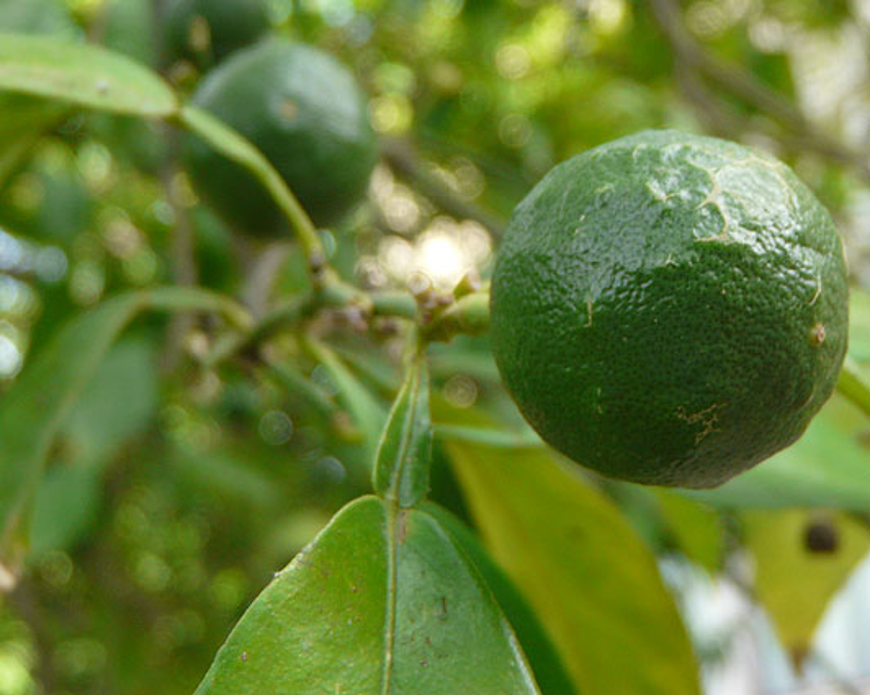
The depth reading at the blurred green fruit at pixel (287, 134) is 27.4 cm.
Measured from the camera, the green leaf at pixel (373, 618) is 19.0 cm away.
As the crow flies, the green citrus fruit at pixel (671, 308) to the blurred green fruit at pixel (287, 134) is 11.4 cm.
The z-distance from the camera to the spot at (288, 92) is 27.4 cm.
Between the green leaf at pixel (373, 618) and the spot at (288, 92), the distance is 12.2 cm.
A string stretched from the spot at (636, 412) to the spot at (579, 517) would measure 9.0 cm.
